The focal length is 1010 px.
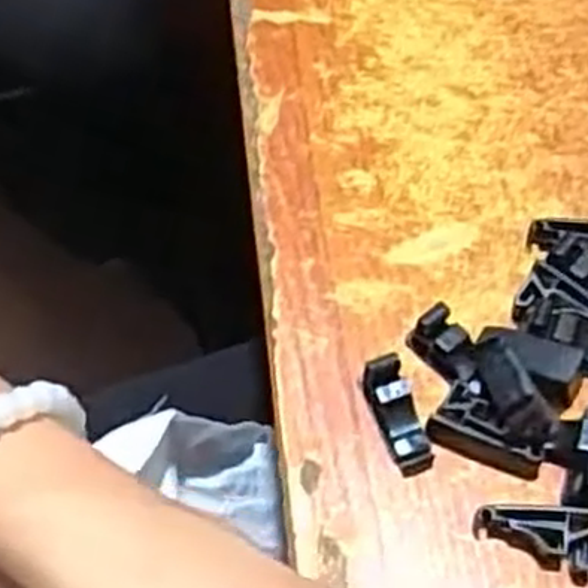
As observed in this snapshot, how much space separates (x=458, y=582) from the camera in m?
0.25

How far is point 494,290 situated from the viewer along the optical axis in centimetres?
29.5

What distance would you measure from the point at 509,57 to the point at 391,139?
0.05 meters

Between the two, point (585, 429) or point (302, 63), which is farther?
point (302, 63)

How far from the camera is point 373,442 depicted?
27.0 centimetres

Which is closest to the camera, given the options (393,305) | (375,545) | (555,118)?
(375,545)

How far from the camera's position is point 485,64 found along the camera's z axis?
1.113ft

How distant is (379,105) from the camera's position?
0.33 m

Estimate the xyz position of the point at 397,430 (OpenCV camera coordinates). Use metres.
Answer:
(0.027, 0.036, 0.264)

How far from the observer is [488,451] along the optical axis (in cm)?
26.3

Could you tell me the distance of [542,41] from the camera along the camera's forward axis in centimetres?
34.3

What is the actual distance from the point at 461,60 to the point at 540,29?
0.03m

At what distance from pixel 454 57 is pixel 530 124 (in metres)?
0.04

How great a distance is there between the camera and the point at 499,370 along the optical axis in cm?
26.6

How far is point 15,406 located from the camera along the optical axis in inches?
9.36

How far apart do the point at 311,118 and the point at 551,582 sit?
0.527 ft

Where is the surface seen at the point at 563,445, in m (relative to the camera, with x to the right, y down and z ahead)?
(0.071, 0.040, 0.265)

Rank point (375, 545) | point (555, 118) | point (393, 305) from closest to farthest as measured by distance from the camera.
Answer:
1. point (375, 545)
2. point (393, 305)
3. point (555, 118)

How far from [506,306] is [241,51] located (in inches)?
4.95

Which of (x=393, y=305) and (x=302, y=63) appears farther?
(x=302, y=63)

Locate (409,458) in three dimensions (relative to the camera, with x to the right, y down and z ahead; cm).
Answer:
(3.0, 4.3, 26.5)

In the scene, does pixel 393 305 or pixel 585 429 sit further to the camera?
pixel 393 305

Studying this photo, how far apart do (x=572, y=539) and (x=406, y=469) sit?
45 mm
